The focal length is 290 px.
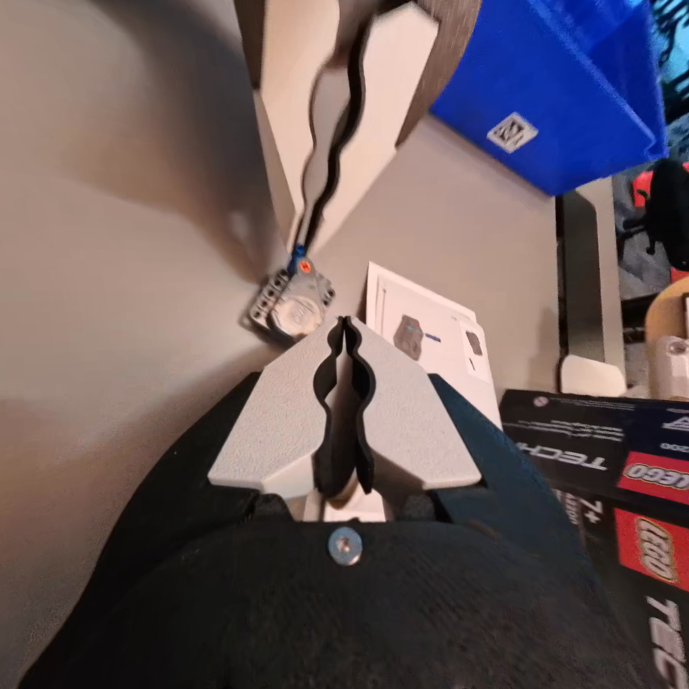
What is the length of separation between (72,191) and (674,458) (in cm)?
35.7

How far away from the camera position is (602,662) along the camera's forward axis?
1.52 inches

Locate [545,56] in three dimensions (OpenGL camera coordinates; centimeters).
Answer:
(15.5, 22.2, -22.3)

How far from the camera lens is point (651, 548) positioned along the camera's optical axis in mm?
150

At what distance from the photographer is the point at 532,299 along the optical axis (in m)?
0.334

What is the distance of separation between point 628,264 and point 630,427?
303.7cm

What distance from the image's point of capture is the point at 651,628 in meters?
0.148

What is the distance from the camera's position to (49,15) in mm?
152

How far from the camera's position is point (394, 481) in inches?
2.70

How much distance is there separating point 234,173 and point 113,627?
215 millimetres

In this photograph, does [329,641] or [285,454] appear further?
[285,454]

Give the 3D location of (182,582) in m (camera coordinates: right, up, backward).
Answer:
(-0.025, -0.037, -0.045)

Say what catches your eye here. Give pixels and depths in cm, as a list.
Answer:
- blue pin (297,255): 15.3 cm
- block (294,311): 17.3 cm
- blue bin (540,93): 25.2 cm

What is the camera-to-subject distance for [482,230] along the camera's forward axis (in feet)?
1.005

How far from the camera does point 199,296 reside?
0.170 metres

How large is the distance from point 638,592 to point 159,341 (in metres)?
0.289

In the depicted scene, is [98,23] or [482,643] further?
[98,23]

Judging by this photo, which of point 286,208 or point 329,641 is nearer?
point 329,641
